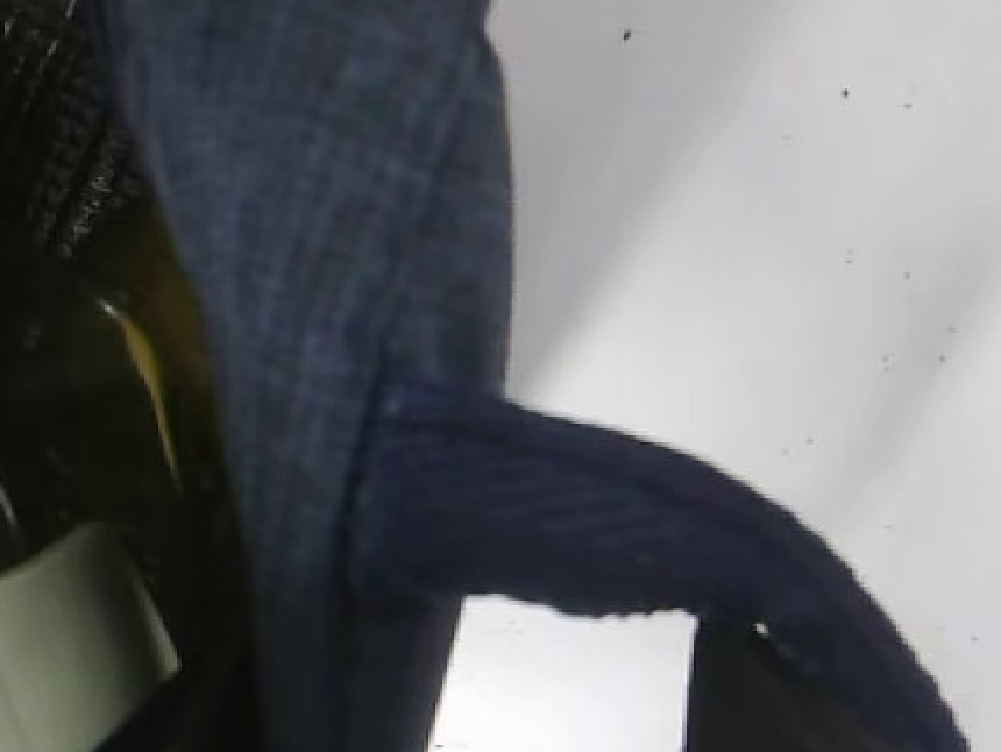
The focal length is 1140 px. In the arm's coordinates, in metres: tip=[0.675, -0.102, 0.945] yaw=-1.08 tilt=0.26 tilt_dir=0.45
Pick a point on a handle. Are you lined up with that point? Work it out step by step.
Handle: pixel (673, 527)
Going straight down, the gripper lands at: (461, 464)
Error right in the picture ≈ 0.016 m
Error up in the picture ≈ 0.023 m (measured parallel to the ground, though from here the point appears below the landing spot)
Picture right, in the arm's axes = (cos(yaw), sin(yaw)) = (cos(-1.08), sin(-1.08)) = (0.471, -0.882)
Picture up, in the arm's axes = (-sin(yaw), cos(yaw)) = (0.882, 0.471)
Move = error right × picture right + error up × picture up = 0.016 × (0.471, -0.882) + 0.023 × (0.882, 0.471) = (0.028, -0.003) m
Goal = tip + move = (0.675, -0.102) + (0.028, -0.003) = (0.703, -0.105) m
Length of the move = √(0.028² + (-0.003)²) = 0.028 m
Lined up (within 0.02 m)? 0.028 ≥ 0.02, so no
